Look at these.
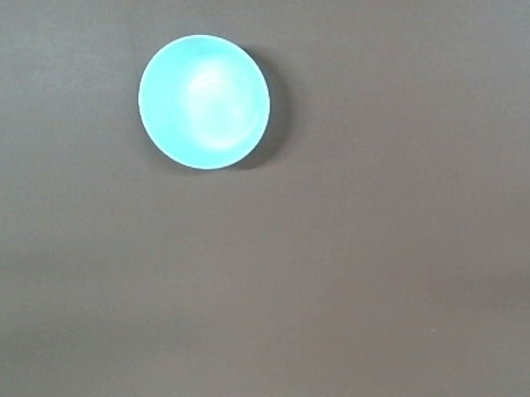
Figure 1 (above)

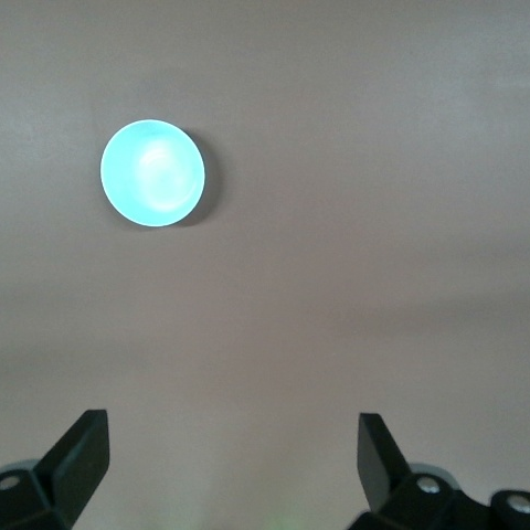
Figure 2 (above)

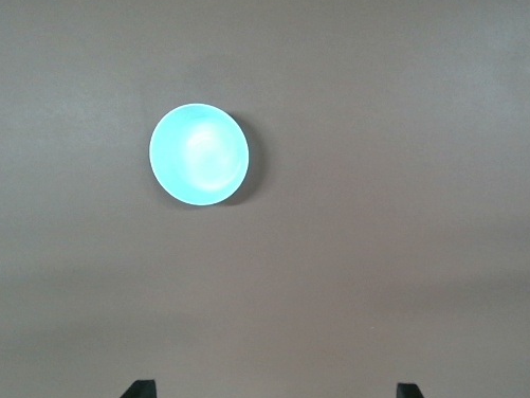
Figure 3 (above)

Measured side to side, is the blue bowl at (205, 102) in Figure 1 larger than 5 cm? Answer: yes
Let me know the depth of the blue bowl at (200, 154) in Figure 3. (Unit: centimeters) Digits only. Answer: 53
